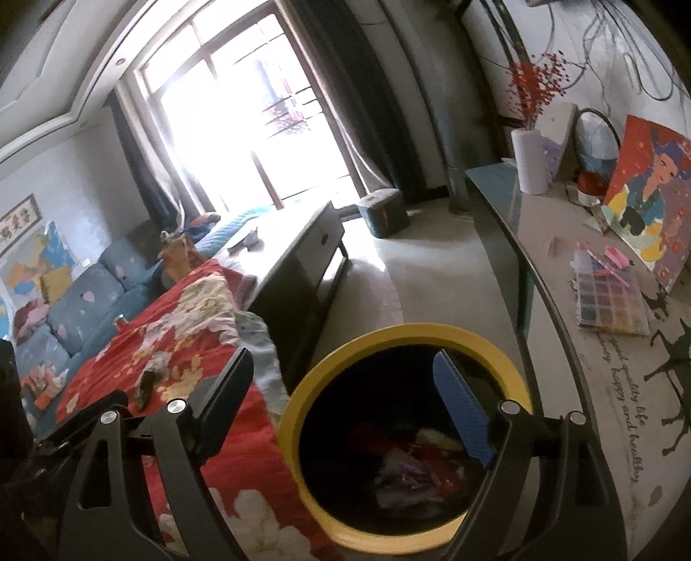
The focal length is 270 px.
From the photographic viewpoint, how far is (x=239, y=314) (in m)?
0.48

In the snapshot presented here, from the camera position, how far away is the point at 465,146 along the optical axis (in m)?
1.30

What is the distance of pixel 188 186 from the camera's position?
233.8cm

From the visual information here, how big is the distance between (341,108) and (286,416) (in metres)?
1.77

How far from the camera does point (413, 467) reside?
1.054 feet

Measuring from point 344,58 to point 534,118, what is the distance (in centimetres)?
137.1

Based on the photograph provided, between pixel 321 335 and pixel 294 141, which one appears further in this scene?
pixel 294 141

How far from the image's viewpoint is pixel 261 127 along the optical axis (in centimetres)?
203.8

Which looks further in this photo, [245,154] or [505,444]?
[245,154]

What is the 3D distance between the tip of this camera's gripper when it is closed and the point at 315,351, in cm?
103.6

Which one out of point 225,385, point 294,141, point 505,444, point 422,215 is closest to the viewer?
point 505,444

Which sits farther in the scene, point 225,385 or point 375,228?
point 375,228

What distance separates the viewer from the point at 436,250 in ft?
4.51

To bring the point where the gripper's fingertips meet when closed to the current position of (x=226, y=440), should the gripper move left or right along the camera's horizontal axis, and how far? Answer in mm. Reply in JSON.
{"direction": "left", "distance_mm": 113}

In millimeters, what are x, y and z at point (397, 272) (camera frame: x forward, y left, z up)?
(1366, -279, 55)

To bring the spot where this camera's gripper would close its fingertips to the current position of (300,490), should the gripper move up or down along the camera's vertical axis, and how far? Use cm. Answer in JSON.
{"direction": "down", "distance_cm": 16.8}

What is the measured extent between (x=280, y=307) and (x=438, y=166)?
152.6 cm

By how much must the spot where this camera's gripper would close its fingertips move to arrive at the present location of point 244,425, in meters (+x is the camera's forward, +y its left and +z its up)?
(0.091, 0.099, -0.103)

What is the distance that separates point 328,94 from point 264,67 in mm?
898

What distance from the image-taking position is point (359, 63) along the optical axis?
4.262 ft

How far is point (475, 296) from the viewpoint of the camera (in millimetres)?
1002

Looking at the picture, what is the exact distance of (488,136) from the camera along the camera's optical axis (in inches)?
48.77

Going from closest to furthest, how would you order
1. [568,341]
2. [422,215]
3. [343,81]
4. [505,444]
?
[505,444] < [568,341] < [343,81] < [422,215]

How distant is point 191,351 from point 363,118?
1.70 m

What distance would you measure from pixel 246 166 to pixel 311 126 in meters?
0.76

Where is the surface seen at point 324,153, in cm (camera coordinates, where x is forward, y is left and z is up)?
(210.6, 16.6, 112.5)

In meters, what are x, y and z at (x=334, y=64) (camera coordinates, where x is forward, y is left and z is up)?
(1.294, 0.057, 1.427)
